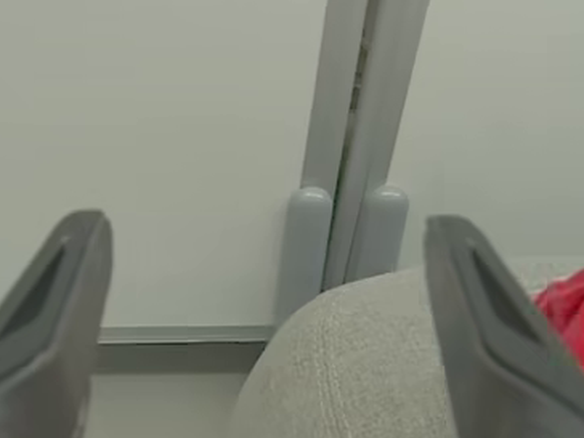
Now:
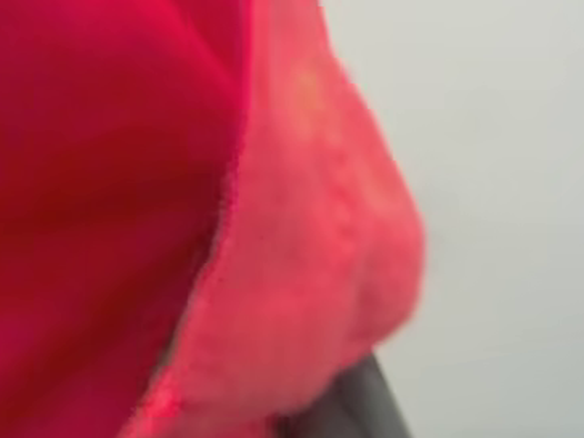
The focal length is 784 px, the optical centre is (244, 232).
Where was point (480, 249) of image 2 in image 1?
[20, 90]
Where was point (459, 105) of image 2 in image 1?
out of view
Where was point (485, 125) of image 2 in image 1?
out of view
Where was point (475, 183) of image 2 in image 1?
out of view
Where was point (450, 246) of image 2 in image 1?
out of view
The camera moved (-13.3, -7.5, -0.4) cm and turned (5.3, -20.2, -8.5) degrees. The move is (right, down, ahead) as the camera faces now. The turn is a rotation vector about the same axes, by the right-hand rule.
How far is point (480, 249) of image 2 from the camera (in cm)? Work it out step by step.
In image 1: (20, 90)
Lens distortion: small
Corrected for the turn = (20, 90) rotated by (-5.3, 20.2, 8.5) degrees = (320, 158)
Parallax in x = 320 - 480 = -160 px
Pixels from centre = 320 - 244 = 76 px
Depth = (focal length × move right - pixels from centre × move ahead) / parallax = (784 × (-13.3) - 76 × (-0.4)) / (-160) = (-10427.2 - (-30.4)) / (-160) = -10396.8 / (-160) = 65.0 cm
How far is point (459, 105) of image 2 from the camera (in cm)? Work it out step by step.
In image 1: out of view, so can't triangulate
Depth ≈ 59.3 cm
